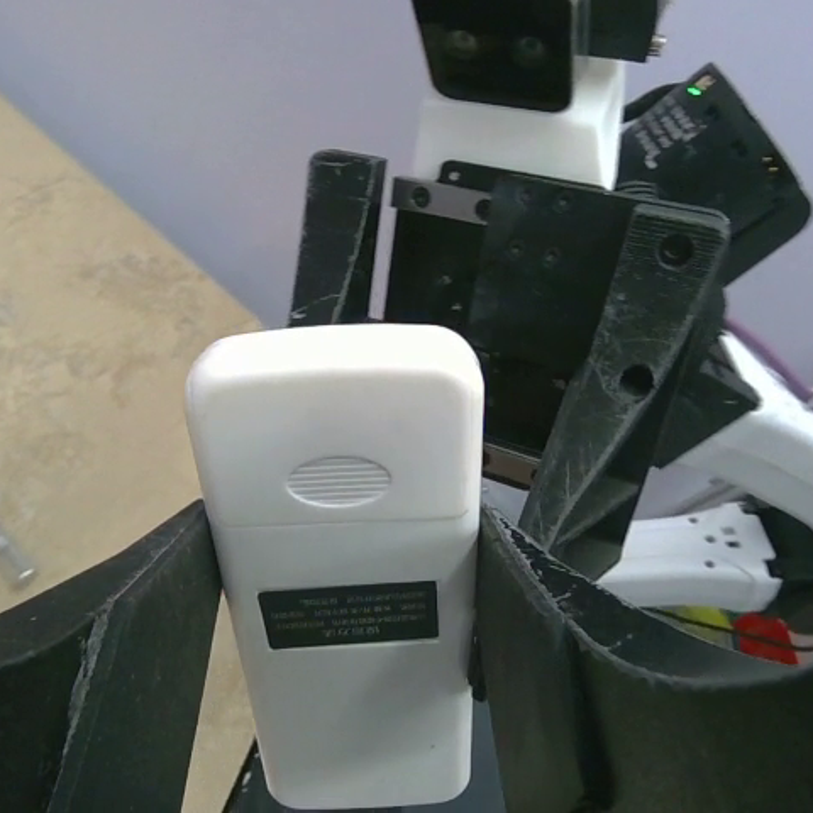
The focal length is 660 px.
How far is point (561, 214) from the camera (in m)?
0.17
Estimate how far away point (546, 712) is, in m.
0.08
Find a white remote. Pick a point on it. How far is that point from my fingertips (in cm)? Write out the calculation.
Where the fingertips would meet: pixel (348, 521), depth ≈ 14.8 cm
White remote: pixel (337, 436), depth ≈ 11.8 cm
Forward = object depth − fingertip depth = 11.8 − 14.8 = -3.0 cm
Right of the fingertips ≈ 0.0 cm
Down from the fingertips ≈ -2.0 cm
Straight-line distance = √(forward² + right² + down²) = √((-3.0)² + 0.0² + (-2.0)²) = 3.6 cm
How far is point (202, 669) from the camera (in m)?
0.12
